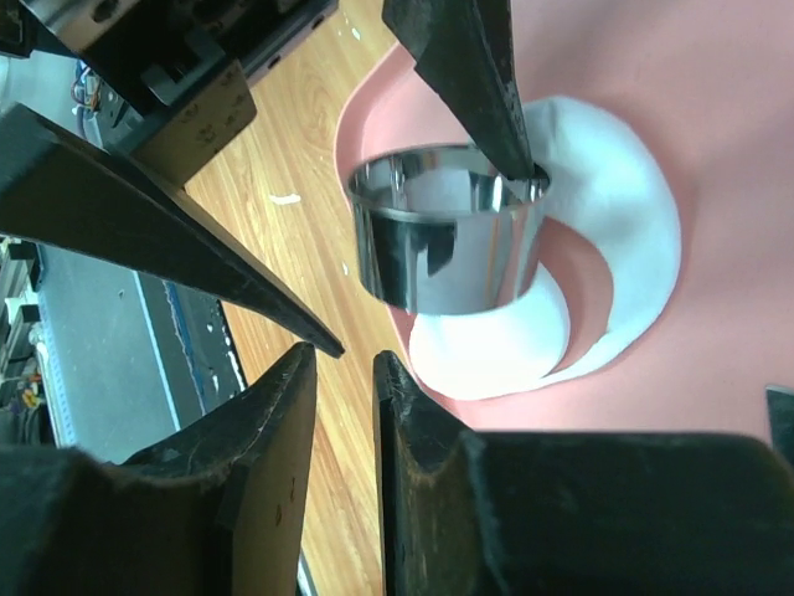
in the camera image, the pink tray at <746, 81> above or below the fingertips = above
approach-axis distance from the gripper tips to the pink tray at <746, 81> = 0.070 meters
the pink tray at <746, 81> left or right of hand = right
